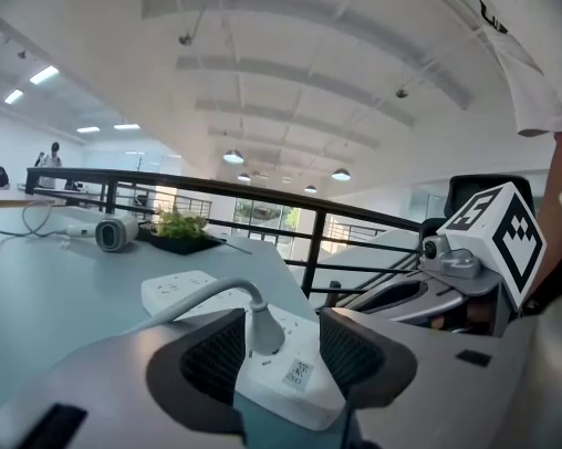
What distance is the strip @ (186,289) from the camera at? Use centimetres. 16.7 centimetres, roughly.
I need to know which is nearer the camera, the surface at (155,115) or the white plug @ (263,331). Closer: the white plug @ (263,331)
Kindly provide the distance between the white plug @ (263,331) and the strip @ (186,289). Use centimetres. 11.1 centimetres
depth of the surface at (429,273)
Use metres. The depth is 0.133 metres.
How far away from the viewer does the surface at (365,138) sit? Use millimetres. 4411 millimetres, roughly.
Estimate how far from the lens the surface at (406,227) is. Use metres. Its depth is about 1.132 metres.
